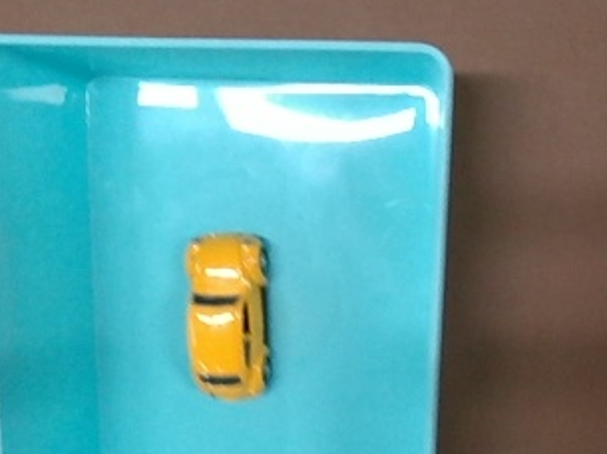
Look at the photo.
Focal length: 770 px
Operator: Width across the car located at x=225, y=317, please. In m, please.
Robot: 0.047 m
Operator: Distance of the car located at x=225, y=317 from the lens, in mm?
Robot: 463 mm
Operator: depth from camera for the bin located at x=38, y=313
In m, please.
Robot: 0.447 m
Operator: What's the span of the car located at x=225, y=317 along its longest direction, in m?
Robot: 0.101 m
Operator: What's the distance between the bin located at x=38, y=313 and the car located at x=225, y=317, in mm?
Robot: 107 mm
